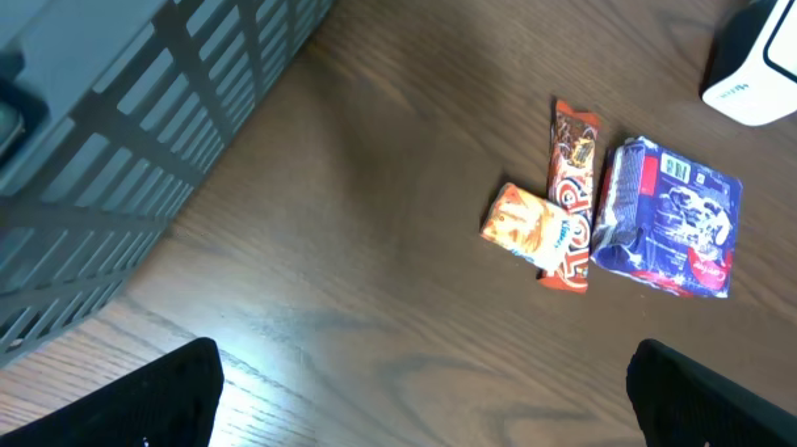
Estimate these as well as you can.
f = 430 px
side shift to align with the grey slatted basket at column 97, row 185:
13.2 cm left.
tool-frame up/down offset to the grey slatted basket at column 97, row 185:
0.6 cm up.
